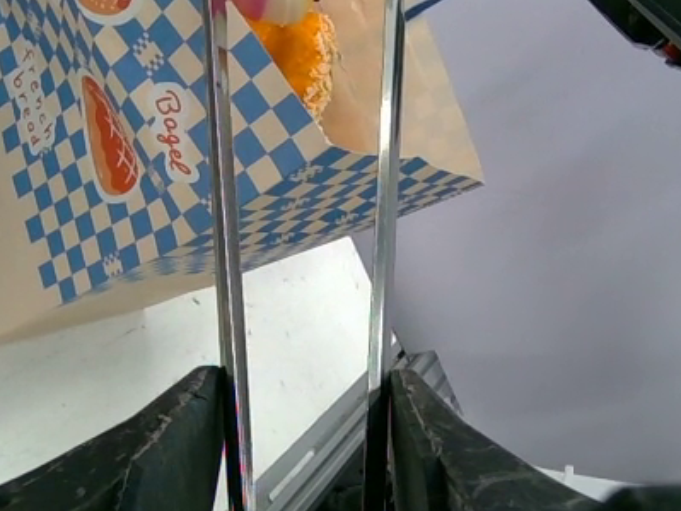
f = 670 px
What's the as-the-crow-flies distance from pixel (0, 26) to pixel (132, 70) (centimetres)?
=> Roughly 12.6cm.
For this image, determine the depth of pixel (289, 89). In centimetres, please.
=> About 22.8cm from the camera.
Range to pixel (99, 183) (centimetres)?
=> That's 29.6cm.
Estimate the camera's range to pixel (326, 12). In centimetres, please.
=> 37.0cm, roughly.
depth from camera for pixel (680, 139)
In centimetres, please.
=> It's 65.0cm away.
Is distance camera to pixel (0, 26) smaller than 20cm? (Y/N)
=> N
